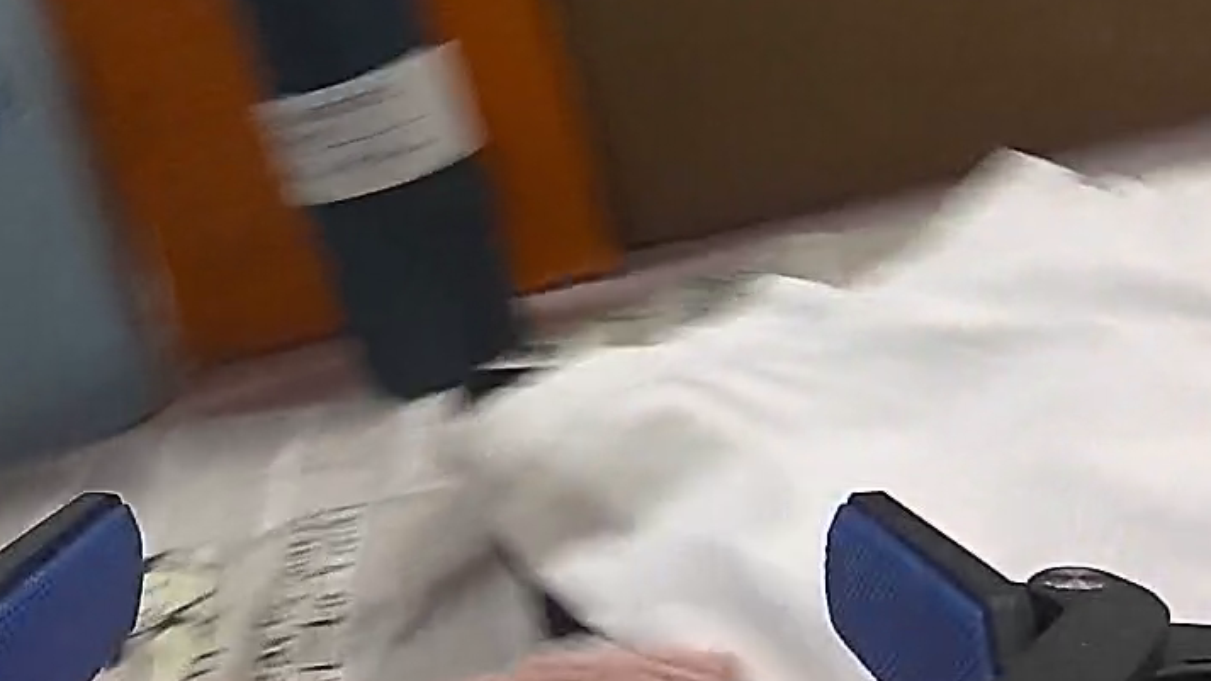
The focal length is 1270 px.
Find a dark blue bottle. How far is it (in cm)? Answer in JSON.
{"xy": [376, 133], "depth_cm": 42.5}
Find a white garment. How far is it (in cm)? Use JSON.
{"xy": [1115, 422], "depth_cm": 24.8}
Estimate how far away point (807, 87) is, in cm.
48.3
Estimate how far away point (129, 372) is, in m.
0.50
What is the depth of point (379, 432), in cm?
42.6
